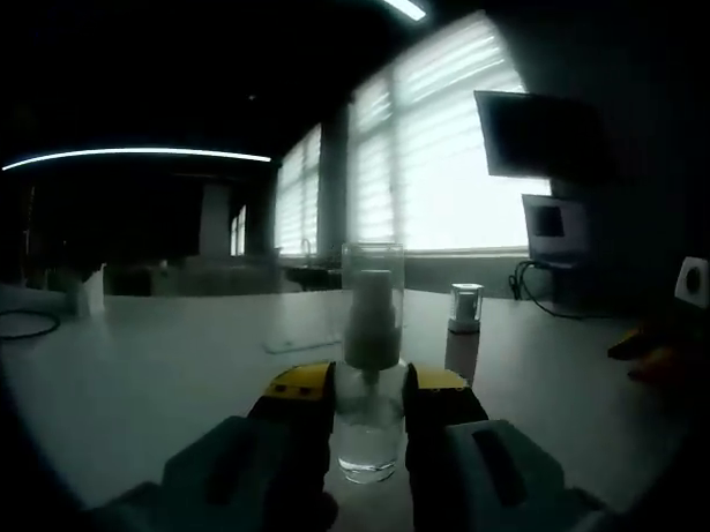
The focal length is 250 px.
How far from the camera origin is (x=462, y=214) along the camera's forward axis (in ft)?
3.833

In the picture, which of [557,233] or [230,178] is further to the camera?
[230,178]

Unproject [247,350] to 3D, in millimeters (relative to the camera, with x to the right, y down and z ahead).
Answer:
(-173, 136, 356)

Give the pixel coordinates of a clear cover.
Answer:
(372,274)

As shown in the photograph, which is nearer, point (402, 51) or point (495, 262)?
point (495, 262)

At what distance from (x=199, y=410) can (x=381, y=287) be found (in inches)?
9.05

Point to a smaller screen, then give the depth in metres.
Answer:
[554, 222], 0.644 metres

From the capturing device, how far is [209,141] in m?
2.601

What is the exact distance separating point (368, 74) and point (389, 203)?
1232mm

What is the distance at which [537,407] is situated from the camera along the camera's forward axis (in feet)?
0.512

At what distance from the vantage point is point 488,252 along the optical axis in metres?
1.058

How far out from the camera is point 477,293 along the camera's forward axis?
0.203 m

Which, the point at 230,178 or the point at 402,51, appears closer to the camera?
the point at 402,51

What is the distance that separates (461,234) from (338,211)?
1123mm

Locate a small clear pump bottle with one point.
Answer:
(370, 424)

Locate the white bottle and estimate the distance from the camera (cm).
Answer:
(463,328), 19.9 cm

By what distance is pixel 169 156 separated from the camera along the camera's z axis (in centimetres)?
253.8

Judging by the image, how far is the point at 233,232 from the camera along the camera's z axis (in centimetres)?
353.4

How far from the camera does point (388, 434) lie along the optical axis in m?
0.090

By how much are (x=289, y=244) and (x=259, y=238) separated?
1.263 metres

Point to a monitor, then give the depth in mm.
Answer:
(537, 135), 576 mm

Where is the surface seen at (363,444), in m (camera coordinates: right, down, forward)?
(0.003, 0.080, 0.090)

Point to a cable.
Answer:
(57, 324)
